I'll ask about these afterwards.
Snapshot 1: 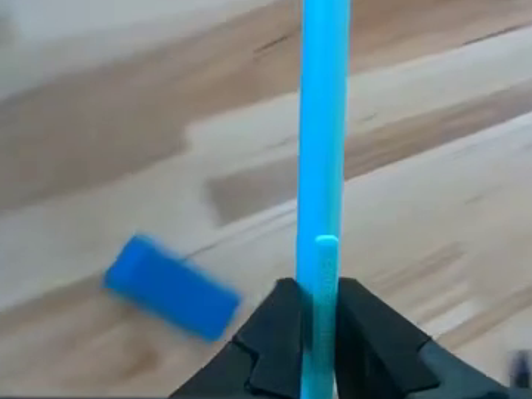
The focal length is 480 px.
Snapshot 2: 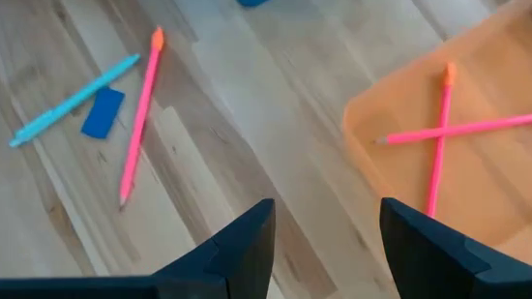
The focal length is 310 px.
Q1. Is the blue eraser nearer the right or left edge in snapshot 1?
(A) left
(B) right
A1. (A) left

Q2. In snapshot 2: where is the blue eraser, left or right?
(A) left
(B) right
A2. (A) left

